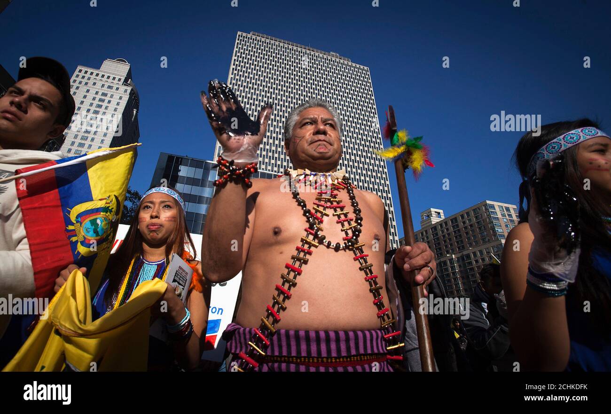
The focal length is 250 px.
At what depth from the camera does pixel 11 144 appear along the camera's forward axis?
2340mm

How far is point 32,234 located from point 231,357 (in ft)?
5.98

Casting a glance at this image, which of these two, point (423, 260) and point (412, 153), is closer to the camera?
point (423, 260)

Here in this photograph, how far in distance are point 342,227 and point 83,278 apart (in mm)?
1999

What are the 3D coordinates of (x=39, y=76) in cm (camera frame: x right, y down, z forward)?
(-267, -131, 253)

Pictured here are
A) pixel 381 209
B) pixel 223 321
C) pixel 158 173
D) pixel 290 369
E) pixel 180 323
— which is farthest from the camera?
pixel 158 173

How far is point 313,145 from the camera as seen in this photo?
8.61 ft

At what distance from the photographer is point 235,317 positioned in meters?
2.08

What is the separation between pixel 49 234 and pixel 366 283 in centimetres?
257

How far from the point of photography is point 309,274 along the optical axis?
1.85 meters

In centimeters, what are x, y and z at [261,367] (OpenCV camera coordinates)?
(-28, 103, 162)

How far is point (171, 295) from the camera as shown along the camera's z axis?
7.32 feet

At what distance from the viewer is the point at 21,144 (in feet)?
7.84

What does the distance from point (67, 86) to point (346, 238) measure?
3.37 m

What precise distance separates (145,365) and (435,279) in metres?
2.69

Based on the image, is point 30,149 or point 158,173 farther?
point 158,173

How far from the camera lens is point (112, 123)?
18.9 feet

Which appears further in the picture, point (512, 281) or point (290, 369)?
point (512, 281)

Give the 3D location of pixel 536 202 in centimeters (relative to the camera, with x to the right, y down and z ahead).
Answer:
(124, -3, 136)

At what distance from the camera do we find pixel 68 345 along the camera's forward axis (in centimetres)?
153

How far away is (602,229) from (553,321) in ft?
3.27

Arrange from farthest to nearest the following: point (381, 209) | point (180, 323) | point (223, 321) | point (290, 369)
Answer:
point (223, 321), point (381, 209), point (180, 323), point (290, 369)

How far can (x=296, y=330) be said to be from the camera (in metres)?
1.65
